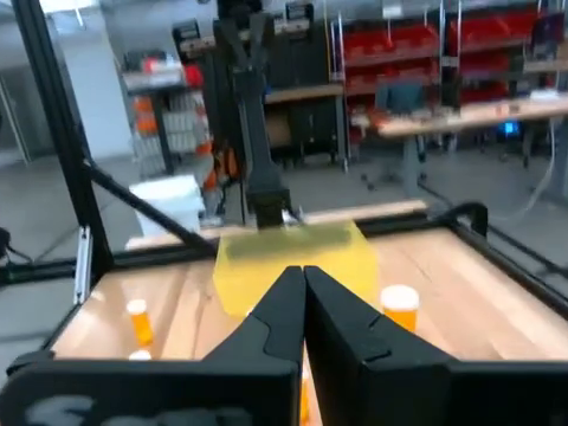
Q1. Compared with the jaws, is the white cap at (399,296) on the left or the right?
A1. right

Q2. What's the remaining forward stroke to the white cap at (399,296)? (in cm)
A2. 30.9 cm

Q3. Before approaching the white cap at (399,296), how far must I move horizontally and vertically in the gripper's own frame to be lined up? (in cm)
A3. right by 15.6 cm; down by 20.5 cm

